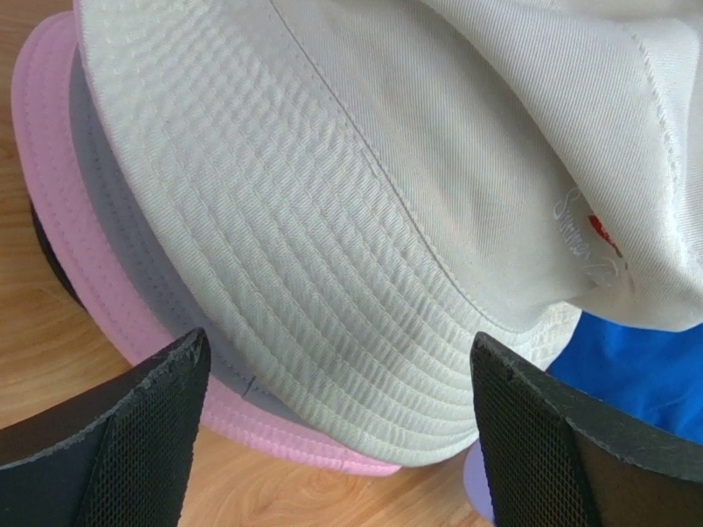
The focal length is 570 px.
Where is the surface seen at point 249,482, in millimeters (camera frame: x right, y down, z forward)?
(-59, 127, 325)

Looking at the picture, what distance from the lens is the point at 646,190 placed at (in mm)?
150

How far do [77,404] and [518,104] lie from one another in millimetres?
130

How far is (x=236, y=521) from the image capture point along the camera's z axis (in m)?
0.31

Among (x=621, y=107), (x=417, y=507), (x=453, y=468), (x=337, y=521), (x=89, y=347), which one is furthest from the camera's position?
(x=453, y=468)

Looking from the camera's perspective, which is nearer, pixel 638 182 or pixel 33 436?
pixel 33 436

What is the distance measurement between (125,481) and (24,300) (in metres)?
0.20

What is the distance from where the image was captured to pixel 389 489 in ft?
1.38

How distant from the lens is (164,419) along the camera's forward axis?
0.367 ft

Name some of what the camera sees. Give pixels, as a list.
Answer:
- beige brim (405, 191)

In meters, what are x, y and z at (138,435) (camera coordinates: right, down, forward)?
(-0.037, 0.030, 0.098)

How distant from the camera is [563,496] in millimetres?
87

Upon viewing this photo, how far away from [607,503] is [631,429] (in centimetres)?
1.7

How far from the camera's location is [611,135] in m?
0.15

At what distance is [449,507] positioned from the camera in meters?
0.48

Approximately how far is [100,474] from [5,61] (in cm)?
25.9

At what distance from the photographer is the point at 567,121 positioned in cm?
14.8

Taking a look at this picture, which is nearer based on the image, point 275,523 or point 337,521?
point 275,523
